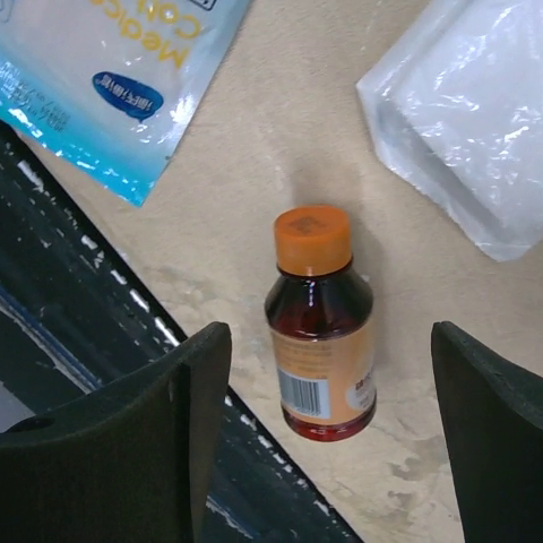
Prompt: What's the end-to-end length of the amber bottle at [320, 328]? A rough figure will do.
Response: Approx. 10 cm.

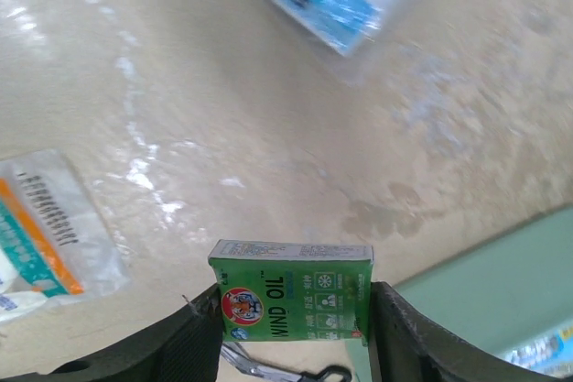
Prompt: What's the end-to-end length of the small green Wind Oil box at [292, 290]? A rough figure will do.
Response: Approx. 5 cm.

